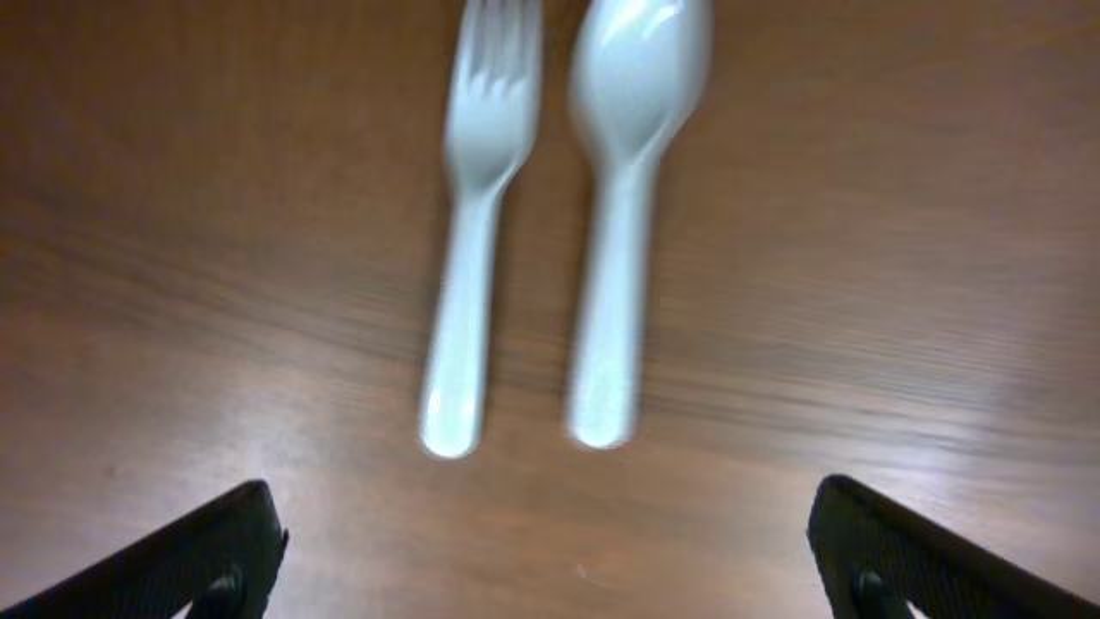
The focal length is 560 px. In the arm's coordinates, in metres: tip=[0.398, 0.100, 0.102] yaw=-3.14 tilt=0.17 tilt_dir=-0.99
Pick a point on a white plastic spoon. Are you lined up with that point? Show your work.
White plastic spoon: pixel (643, 43)
Going straight down, the gripper lands at: (579, 315)
Gap right in the picture ≈ 0.017 m
Gap up in the picture ≈ 0.086 m
Picture right, in the arm's axes = (cos(yaw), sin(yaw)) = (cos(-3.14), sin(-3.14)) = (-1.000, -0.002)
Picture up, in the arm's axes = (-sin(yaw), cos(yaw)) = (0.002, -1.000)
Move = gap right · picture right + gap up · picture up = 0.017 · (-1.000, -0.002) + 0.086 · (0.002, -1.000) = (-0.017, -0.086) m
Goal = tip + move = (0.398, 0.100) + (-0.017, -0.086) = (0.381, 0.014) m
Length of the move = √((-0.017)² + (-0.086)²) = 0.088 m
Lined up (within 0.02 m)? 0.088 ≥ 0.02, so no
